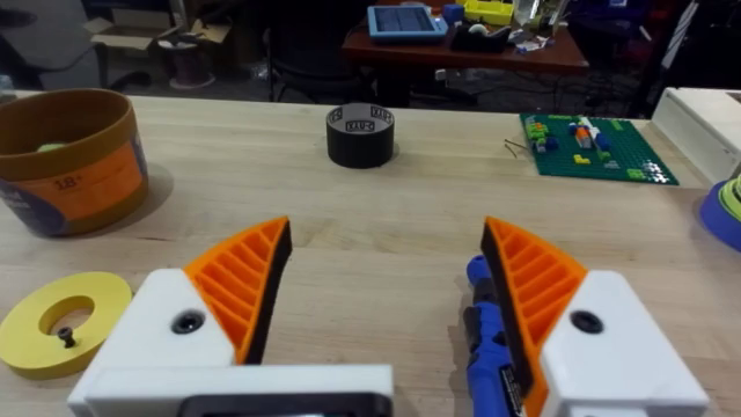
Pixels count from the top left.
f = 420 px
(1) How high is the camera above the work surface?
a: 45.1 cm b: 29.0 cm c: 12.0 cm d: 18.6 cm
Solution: b
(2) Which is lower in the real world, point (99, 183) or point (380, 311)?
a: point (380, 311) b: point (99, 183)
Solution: a
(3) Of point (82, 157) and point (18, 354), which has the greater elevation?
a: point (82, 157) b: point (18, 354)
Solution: a
